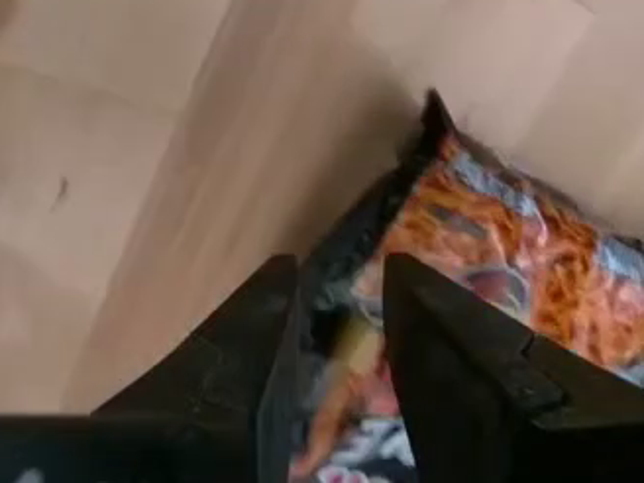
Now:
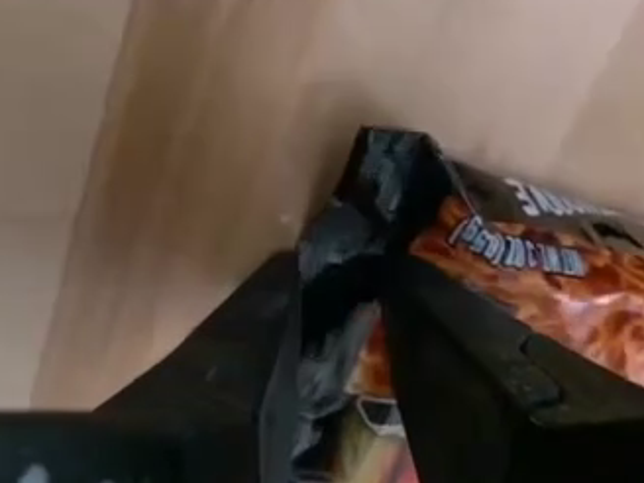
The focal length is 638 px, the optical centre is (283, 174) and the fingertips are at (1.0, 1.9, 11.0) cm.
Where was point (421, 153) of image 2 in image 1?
[429, 103]
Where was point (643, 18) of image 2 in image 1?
[592, 41]
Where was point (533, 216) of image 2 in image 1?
[505, 167]
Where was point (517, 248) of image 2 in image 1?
[492, 184]
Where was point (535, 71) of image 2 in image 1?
[509, 67]
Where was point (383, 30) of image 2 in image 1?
[402, 17]
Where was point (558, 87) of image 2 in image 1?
[527, 86]
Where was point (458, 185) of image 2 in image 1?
[453, 132]
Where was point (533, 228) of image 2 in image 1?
[505, 173]
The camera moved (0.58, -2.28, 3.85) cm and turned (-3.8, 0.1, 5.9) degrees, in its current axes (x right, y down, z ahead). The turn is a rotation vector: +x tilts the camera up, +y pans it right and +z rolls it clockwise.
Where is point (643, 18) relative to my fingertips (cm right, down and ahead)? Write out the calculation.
Same point in image 1: (592, 41)
Lens distortion: small
Without the rotation = (592, 41) rotated by (3.8, -0.1, -5.9) degrees = (578, -35)
Shift in x = 578 - 643 = -65 px
Pixels from centre = 578 - 283 = 295 px
Depth = (focal length * move right - pixels from centre * move ahead) / shift = (638 * 0.58 - 295 * 3.85) / (-65) = (370.04 - 1135.75) / (-65) = -765.71 / (-65) = 11.8 cm
Right of the camera = (x - centre x) * depth / focal length = (643 - 283) * 11.8 / 638 = 6.7 cm
Down from the camera = (y - centre y) * depth / focal length = (18 - 174) * 11.8 / 638 = -2.9 cm
Offset = (right, down, depth) - fingertips = (6.7, -2.9, 11.8) - (1.0, 1.9, 11.0) = (5.7, -4.8, 0.8) cm
Is that point where the fingertips would close? no
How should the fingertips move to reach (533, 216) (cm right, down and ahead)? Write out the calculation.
Same point in image 1: (505, 167)
Lens distortion: small
Without the rotation = (505, 167) rotated by (3.8, -0.1, -5.9) degrees = (501, 102)
Shift in y = 102 - 216 = -114 px
Pixels from centre = 102 - 174 = -72 px
Depth = (focal length * move down - pixels from centre * move ahead) / shift = (638 * (-2.28) - (-72) * 3.85) / (-114) = (-1454.64 - (-277.2)) / (-114) = -1177.44 / (-114) = 10.3 cm
Right of the camera = (x - centre x) * depth / focal length = (533 - 283) * 10.3 / 638 = 4.0 cm
Down from the camera = (y - centre y) * depth / focal length = (216 - 174) * 10.3 / 638 = 0.7 cm
Offset = (right, down, depth) - fingertips = (4.0, 0.7, 10.3) - (1.0, 1.9, 11.0) = (3.0, -1.2, -0.7) cm
Is that point where the fingertips would close? maybe
